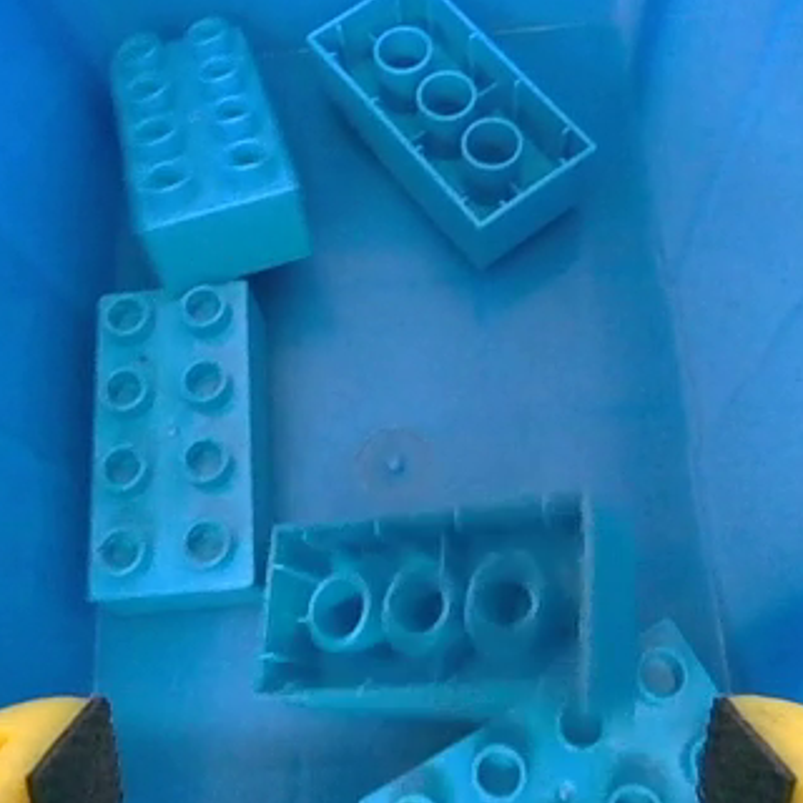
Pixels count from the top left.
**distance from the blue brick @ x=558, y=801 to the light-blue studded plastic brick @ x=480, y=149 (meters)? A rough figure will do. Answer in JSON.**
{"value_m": 0.13}

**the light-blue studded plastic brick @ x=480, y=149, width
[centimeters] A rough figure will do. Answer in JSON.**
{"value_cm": 3}

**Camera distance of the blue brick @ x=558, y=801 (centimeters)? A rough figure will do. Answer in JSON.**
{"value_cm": 16}

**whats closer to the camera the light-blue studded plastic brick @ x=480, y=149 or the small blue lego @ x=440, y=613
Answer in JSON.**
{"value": "small blue lego"}

